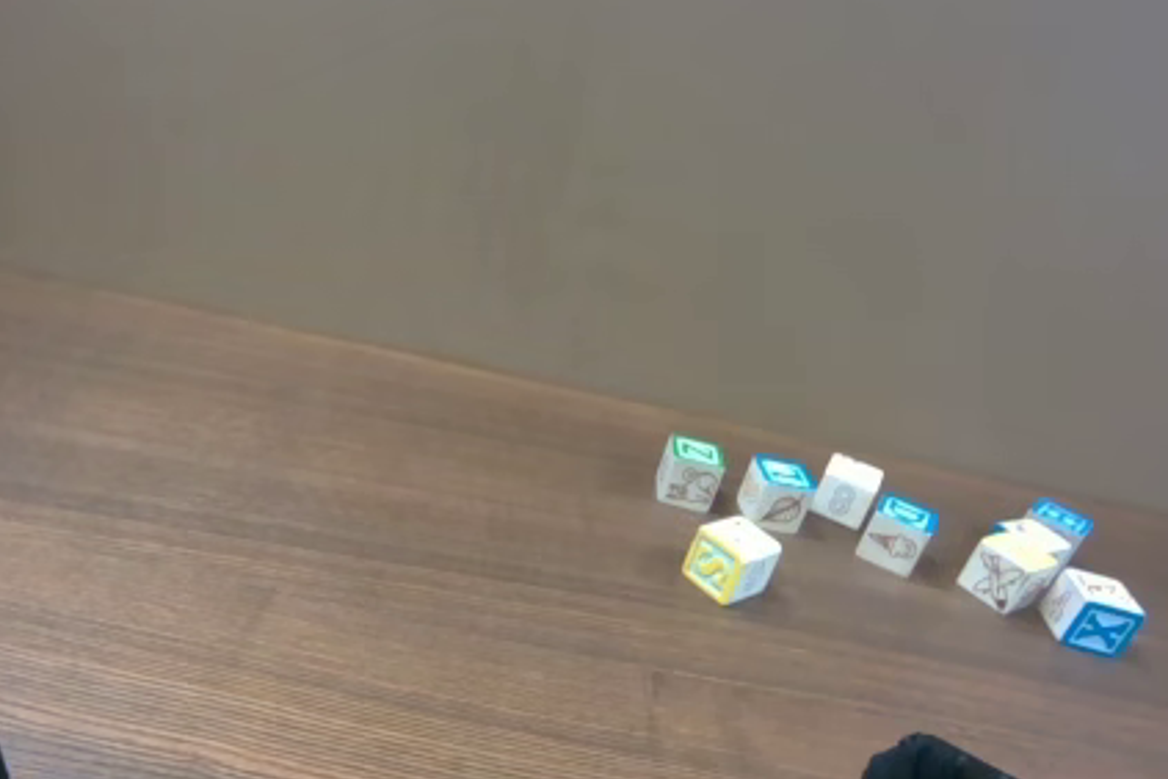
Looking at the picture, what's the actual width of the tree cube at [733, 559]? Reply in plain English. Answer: The width across the tree cube at [733, 559] works out to 40 millimetres.
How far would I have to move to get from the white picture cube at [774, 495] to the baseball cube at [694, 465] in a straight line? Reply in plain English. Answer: A straight line from the white picture cube at [774, 495] to the baseball cube at [694, 465] would be 47 millimetres long.
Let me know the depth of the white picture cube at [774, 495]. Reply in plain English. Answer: From the lens, the white picture cube at [774, 495] is about 496 millimetres away.
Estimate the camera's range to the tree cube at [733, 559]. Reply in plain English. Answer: From where the picture was taken, the tree cube at [733, 559] is about 426 millimetres away.
